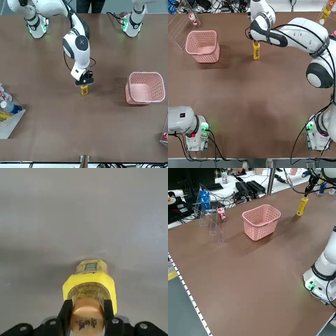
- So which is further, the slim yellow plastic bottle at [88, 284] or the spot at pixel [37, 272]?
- the spot at pixel [37, 272]
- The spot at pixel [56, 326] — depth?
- 10.7 cm
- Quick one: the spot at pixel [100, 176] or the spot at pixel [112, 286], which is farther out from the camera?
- the spot at pixel [100, 176]
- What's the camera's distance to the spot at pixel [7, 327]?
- 36.9 cm
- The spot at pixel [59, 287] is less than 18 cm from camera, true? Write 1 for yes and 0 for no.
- 0
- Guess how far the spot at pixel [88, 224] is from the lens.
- 33.9 cm
